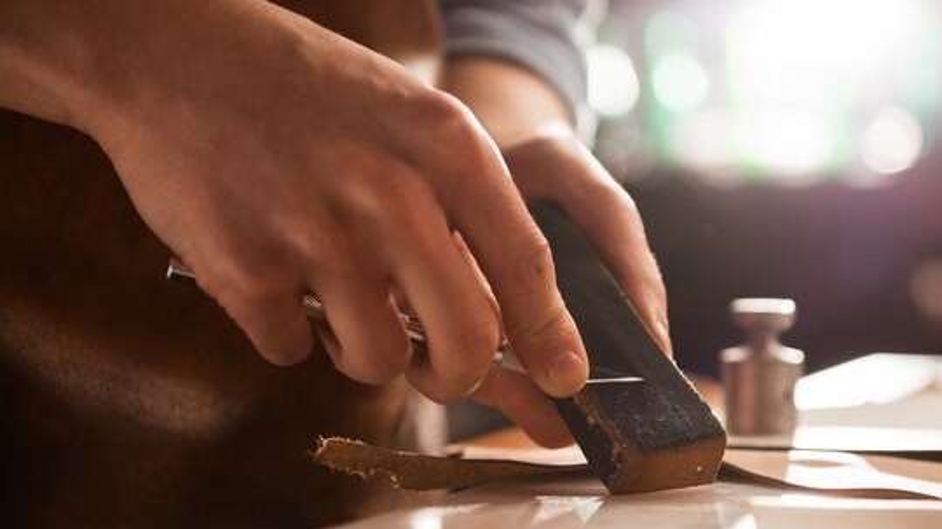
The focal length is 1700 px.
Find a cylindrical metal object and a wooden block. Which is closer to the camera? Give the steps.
Cylindrical metal object: at (761, 369), depth ≈ 69.1 cm
Wooden block: at (628, 412), depth ≈ 50.2 cm
Depths: 50.2 < 69.1
Closer to the camera: wooden block
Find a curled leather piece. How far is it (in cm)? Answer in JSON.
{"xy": [424, 467], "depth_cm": 50.5}
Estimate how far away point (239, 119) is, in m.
0.45
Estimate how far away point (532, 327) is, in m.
0.49
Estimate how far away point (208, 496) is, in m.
0.54
